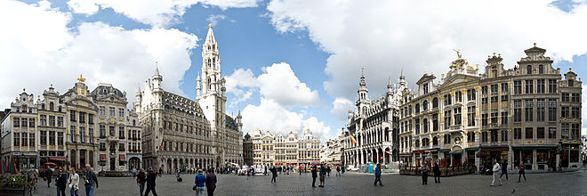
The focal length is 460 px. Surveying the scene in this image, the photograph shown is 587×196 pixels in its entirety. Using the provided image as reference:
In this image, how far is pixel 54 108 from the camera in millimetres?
62656

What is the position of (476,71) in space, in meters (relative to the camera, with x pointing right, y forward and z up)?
(24.05, 60.25, 3.45)

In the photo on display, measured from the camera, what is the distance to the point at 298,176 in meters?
56.6

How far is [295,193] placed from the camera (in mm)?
26797

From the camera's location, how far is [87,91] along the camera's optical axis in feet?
226

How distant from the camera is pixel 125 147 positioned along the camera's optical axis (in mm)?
74188

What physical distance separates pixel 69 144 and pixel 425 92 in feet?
170

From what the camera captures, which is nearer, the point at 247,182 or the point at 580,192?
the point at 580,192

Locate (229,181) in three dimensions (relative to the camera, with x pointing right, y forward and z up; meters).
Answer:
(-6.32, 44.84, -8.14)

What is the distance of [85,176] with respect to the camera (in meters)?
20.3

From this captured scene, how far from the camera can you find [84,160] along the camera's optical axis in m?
67.4

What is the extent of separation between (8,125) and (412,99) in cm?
5816

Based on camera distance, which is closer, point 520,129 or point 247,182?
point 247,182

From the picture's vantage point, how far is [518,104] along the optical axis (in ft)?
181

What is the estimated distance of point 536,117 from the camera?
178 feet

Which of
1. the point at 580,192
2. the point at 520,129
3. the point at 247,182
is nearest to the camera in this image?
the point at 580,192

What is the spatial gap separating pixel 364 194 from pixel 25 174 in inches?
771

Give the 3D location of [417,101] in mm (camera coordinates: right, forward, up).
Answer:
(19138, 70625, -480)

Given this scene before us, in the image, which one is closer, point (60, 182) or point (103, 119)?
point (60, 182)

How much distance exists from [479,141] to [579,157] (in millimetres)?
11042

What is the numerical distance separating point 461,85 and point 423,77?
832cm

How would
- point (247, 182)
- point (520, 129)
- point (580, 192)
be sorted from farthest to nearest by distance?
point (520, 129)
point (247, 182)
point (580, 192)

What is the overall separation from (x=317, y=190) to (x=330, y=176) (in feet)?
87.2
